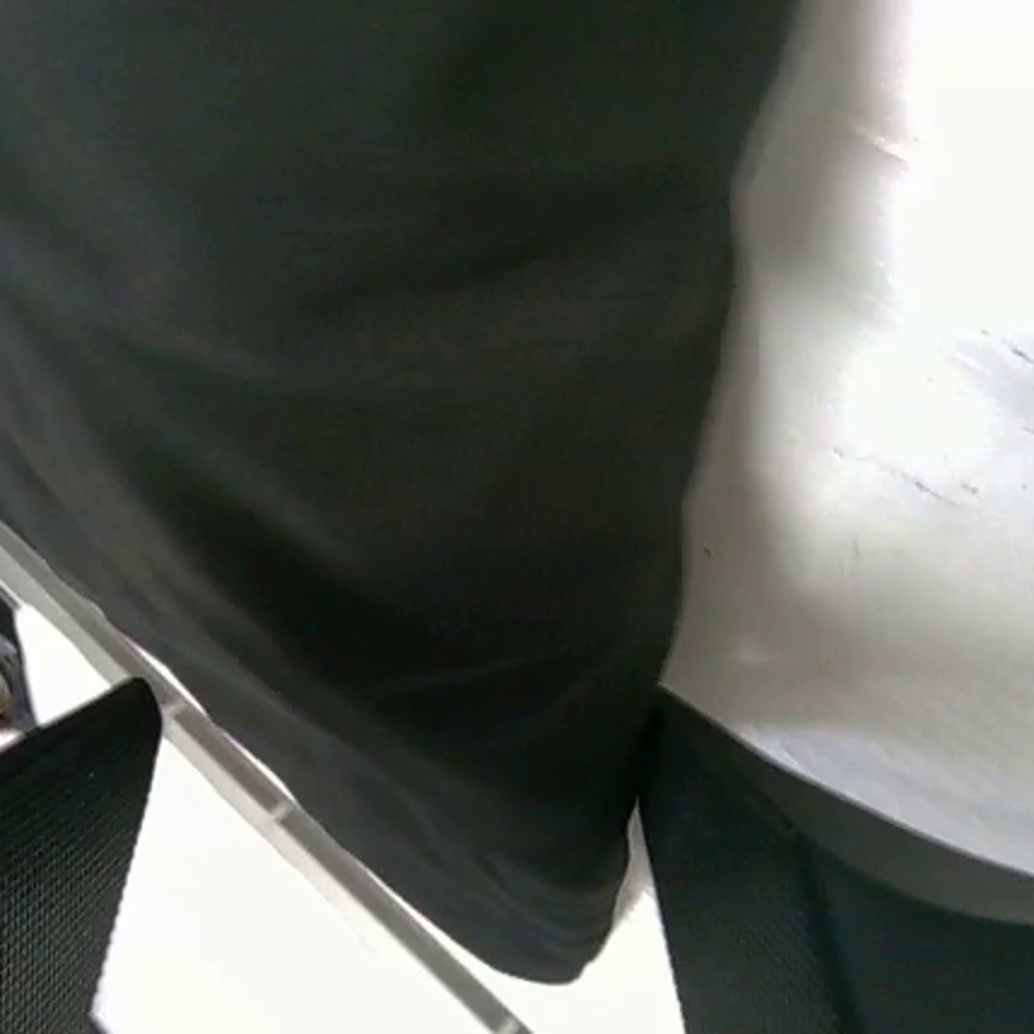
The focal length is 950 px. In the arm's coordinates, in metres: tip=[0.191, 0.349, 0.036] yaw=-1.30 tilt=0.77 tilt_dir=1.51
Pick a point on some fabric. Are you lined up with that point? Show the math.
Fabric: at (263, 362)
Going straight down, the gripper lands at: (392, 697)
Gap right in the picture: about -0.004 m
Gap up in the picture: about 0.060 m
Picture right, in the arm's axes = (cos(yaw), sin(yaw)) = (cos(-1.30), sin(-1.30)) = (0.267, -0.964)
Picture up, in the arm's axes = (-sin(yaw), cos(yaw)) = (0.964, 0.267)
Move = gap right * picture right + gap up * picture up = -0.004 * (0.267, -0.964) + 0.060 * (0.964, 0.267) = (0.057, 0.020) m
New position = tip + move = (0.191, 0.349) + (0.057, 0.020) = (0.248, 0.369) m
Distance to move = sqrt(0.057^2 + 0.020^2) = 0.060 m
Lined up (within 0.02 m)? 0.060 >= 0.02, so no
